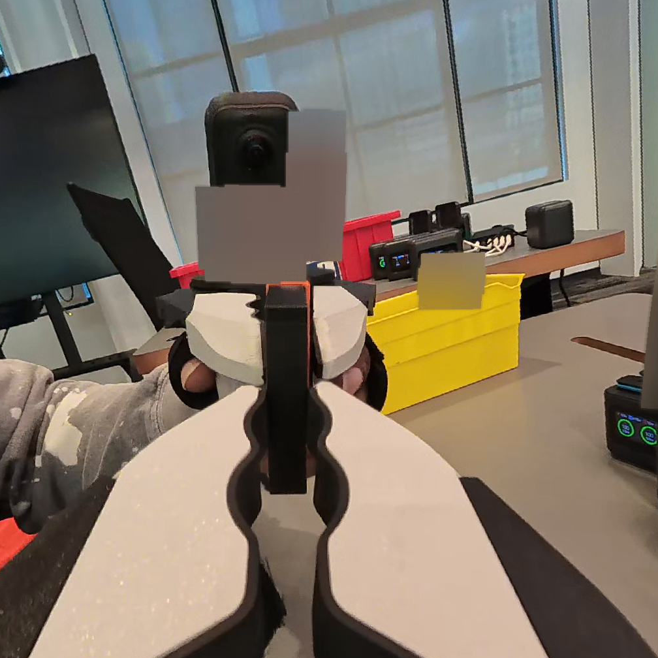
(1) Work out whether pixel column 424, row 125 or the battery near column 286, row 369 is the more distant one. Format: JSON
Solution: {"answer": "pixel column 424, row 125"}
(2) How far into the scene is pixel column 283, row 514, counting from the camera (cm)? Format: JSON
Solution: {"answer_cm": 39.3}
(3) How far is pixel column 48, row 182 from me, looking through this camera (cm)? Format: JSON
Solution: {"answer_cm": 264.8}
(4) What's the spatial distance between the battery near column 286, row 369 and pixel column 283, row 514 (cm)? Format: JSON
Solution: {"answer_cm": 30.0}
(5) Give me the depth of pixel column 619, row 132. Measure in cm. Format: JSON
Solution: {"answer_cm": 410.1}
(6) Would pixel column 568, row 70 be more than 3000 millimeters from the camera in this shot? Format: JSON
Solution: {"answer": true}
